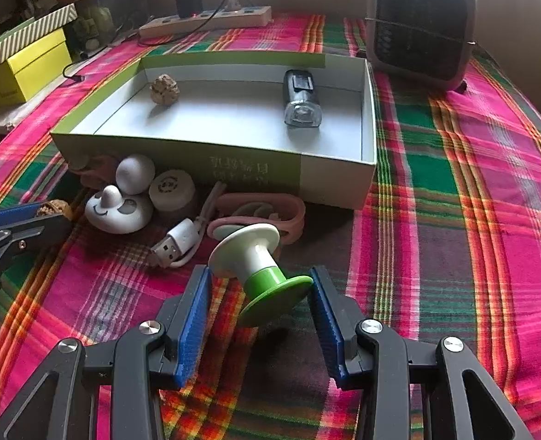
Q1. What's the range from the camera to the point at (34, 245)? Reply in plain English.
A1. The depth of the point at (34, 245) is 0.121 m.

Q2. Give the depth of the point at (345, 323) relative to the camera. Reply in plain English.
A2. Seen from the camera, the point at (345, 323) lies at a depth of 0.082 m.

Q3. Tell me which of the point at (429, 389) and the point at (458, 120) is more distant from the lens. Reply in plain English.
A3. Looking at the point at (429, 389) and the point at (458, 120), the one further back is the point at (458, 120).

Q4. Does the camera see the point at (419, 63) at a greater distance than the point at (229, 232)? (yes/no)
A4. yes

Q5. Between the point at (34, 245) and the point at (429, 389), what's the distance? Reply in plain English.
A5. The point at (34, 245) and the point at (429, 389) are 0.195 m apart.

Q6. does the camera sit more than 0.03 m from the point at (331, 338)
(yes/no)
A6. yes

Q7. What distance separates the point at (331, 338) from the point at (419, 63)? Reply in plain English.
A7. The actual distance between the point at (331, 338) and the point at (419, 63) is close to 0.277 m.

